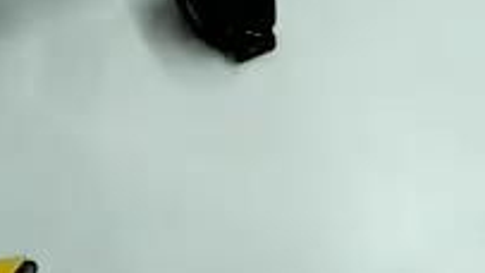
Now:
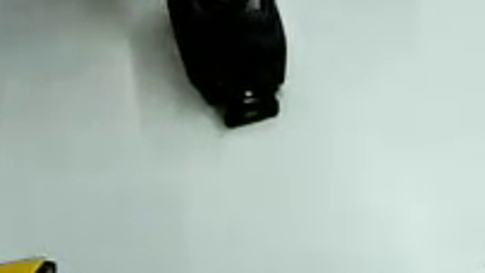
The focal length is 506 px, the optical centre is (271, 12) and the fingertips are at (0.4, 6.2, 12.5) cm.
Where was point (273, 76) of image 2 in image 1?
[267, 18]
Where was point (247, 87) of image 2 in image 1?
[247, 28]
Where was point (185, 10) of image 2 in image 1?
out of view
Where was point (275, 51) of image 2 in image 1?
out of view
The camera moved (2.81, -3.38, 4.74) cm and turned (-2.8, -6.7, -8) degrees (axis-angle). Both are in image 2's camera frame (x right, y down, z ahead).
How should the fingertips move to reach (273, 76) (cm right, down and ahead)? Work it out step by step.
Same point in image 1: (267, 18)
Lens distortion: small
With the camera's turn undone = (267, 18) rotated by (2.8, 6.7, 8) degrees = (327, -3)
Disparity in y = -3 - 76 = -79 px
Pixels from centre = -3 - 12 = -15 px
Depth = (focal length * move down - pixels from centre * move ahead) / disparity = (506 * (-3.38) - (-15) * 4.74) / (-79) = (-1710.28 - (-71.1)) / (-79) = -1639.18 / (-79) = 20.7 cm
Right of the camera = (x - centre x) * depth / focal length = (273 - 271) * 20.7 / 506 = 0.1 cm
Down from the camera = (y - centre y) * depth / focal length = (76 - 12) * 20.7 / 506 = 2.6 cm
Offset = (right, down, depth) - fingertips = (0.1, 2.6, 20.7) - (0.4, 6.2, 12.5) = (-0.3, -3.6, 8.2) cm
Between the fingers? no
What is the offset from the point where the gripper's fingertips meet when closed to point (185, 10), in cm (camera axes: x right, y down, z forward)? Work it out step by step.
Same point in image 1: out of view, so can't triangulate
Estimated depth: about 21.0 cm
Right of the camera = (x - centre x) * depth / focal length = (185 - 271) * 21.0 / 506 = -3.6 cm
Down from the camera = (y - centre y) * depth / focal length = (10 - 12) * 21.0 / 506 = -0.1 cm
Offset = (right, down, depth) - fingertips = (-3.6, -0.1, 21.0) - (0.4, 6.2, 12.5) = (-4.0, -6.3, 8.5) cm
Between the fingers? no
